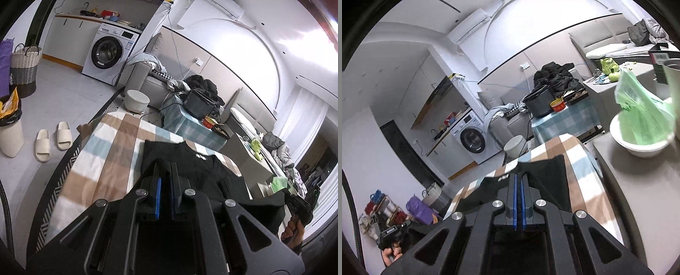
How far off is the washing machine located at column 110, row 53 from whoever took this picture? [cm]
169 centimetres
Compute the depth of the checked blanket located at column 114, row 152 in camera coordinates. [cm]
36 centimetres
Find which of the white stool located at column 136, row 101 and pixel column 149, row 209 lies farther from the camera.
the white stool located at column 136, row 101
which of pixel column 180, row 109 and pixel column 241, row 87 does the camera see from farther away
pixel column 241, row 87
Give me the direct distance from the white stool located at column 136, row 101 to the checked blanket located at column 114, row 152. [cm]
124 centimetres
